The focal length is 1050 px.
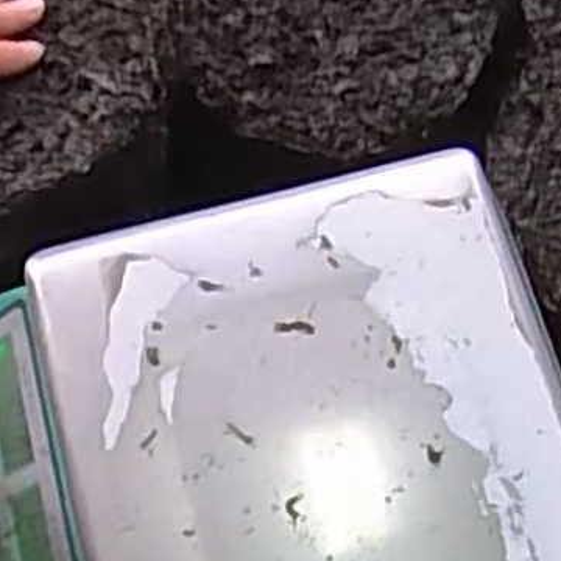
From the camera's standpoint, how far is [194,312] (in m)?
0.509

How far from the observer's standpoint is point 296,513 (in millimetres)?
468

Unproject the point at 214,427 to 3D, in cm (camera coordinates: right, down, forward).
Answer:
(-3.0, 6.8, 48.5)

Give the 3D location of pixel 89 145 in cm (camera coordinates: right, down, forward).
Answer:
(-9.9, -7.0, 57.6)

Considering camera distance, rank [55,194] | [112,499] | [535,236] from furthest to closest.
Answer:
[535,236]
[55,194]
[112,499]

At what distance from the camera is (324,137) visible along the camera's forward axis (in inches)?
24.95

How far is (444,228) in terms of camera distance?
1.709 feet

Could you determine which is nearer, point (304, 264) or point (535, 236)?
point (304, 264)

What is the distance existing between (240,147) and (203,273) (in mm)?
138

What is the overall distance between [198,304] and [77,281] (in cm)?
6.1

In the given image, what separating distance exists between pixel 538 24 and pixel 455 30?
0.070m

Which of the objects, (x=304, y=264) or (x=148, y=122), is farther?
(x=148, y=122)

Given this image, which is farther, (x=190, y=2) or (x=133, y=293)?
(x=190, y=2)

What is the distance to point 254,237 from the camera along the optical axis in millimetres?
526

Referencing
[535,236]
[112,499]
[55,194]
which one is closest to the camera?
[112,499]

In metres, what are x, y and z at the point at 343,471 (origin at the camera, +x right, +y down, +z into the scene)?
(0.029, 0.087, 0.473)

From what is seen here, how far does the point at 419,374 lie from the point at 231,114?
0.732 ft

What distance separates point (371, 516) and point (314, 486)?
0.029m

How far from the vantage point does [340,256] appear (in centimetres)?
51.7

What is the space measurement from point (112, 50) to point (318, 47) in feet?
0.405

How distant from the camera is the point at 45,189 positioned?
0.561m

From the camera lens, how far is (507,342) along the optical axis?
494 mm

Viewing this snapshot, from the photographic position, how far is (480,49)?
2.136ft
